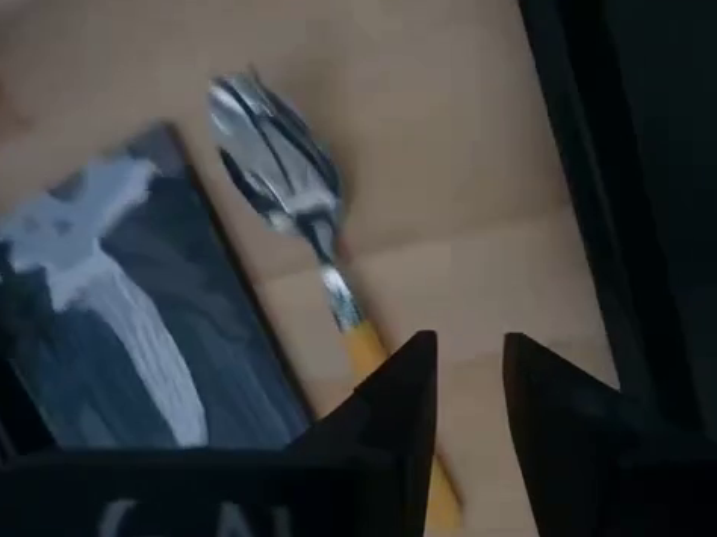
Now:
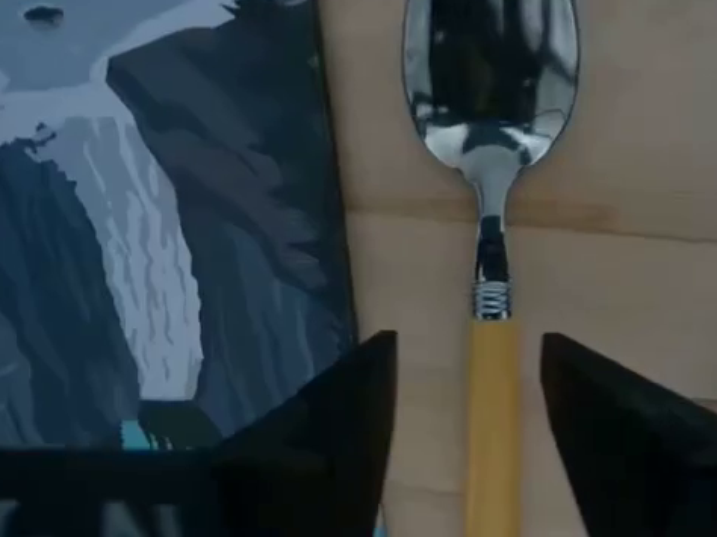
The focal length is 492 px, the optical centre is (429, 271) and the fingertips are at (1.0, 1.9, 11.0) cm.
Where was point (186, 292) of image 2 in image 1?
[180, 366]
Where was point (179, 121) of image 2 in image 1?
[143, 261]
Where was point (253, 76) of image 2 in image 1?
[170, 221]
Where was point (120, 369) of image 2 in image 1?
[162, 429]
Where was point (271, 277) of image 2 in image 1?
[222, 341]
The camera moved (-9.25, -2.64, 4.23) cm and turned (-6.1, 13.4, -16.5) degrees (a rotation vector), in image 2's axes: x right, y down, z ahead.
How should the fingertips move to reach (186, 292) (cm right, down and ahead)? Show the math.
Same point in image 1: (180, 366)
Lens distortion: small
Without the rotation = (180, 366) rotated by (6.1, -13.4, 16.5) degrees = (4, 220)
Disparity in x = 4 - 186 = -182 px
Pixels from centre = 4 - 429 = -425 px
Depth = (focal length · move right - pixels from centre · move ahead) / disparity = (492 · (-9.25) - (-425) · 4.23) / (-182) = (-4551 - (-1797.75)) / (-182) = -2753.25 / (-182) = 15.1 cm
Right of the camera = (x - centre x) · depth / focal length = (186 - 429) · 15.1 / 492 = -7.5 cm
Down from the camera = (y - centre y) · depth / focal length = (292 - 271) · 15.1 / 492 = 0.6 cm
From the fingertips = (right, down, depth) - fingertips = (-7.5, 0.6, 15.1) - (1.0, 1.9, 11.0) = (-8.5, -1.3, 4.1) cm
Is that point where the fingertips would close? no
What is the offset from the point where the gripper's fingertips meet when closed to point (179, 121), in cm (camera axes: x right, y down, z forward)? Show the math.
Same point in image 1: (143, 261)
Lens distortion: small
Without the rotation = (143, 261) rotated by (6.1, -13.4, 16.5) degrees = (-18, 84)
Disparity in x = -18 - 179 = -197 px
Pixels from centre = -18 - 429 = -447 px
Depth = (focal length · move right - pixels from centre · move ahead) / disparity = (492 · (-9.25) - (-447) · 4.23) / (-197) = (-4551 - (-1890.81)) / (-197) = -2660.19 / (-197) = 13.5 cm
Right of the camera ≈ -7.0 cm
Down from the camera ≈ -4.2 cm
From the fingertips = (right, down, depth) - fingertips = (-7.0, -4.2, 13.5) - (1.0, 1.9, 11.0) = (-8.0, -6.1, 2.5) cm
Is that point where the fingertips would close? no
